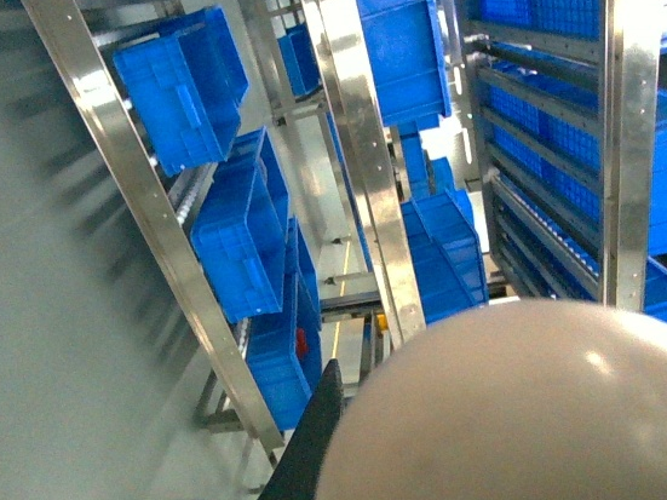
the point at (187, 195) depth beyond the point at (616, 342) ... 139 cm
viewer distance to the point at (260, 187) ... 170 cm
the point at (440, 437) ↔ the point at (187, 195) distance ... 148 cm
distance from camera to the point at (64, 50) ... 102 cm
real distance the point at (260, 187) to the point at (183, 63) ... 62 cm
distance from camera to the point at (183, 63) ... 114 cm
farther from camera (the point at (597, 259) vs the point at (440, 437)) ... the point at (597, 259)
